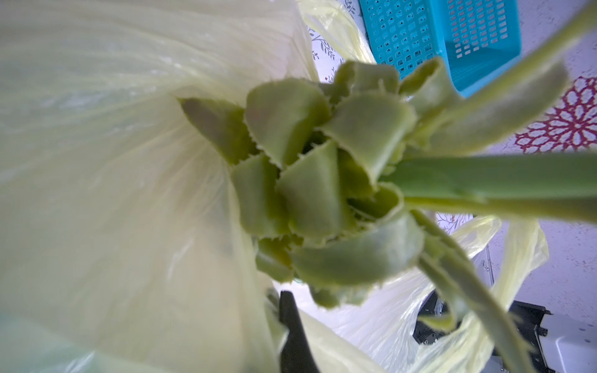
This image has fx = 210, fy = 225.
Q1. Has the point at (477, 98) got more than 3 cm of space between it and the camera?
A: No
B: Yes
A1. B: Yes

Q2. Has the point at (307, 334) got more than 50 cm of space between it and the camera?
A: Yes
B: No
A2. B: No

Q3. Has the point at (429, 273) got more than 20 cm of space between it and the camera?
A: Yes
B: No
A3. B: No

Q4. Has the point at (256, 344) got more than 4 cm of space between it and the camera?
A: No
B: Yes
A4. B: Yes

Q5. Has the point at (300, 307) got more than 10 cm of space between it and the camera?
A: Yes
B: No
A5. A: Yes

Q6. Has the point at (526, 133) got more than 30 cm of space between it and the camera?
A: Yes
B: No
A6. A: Yes

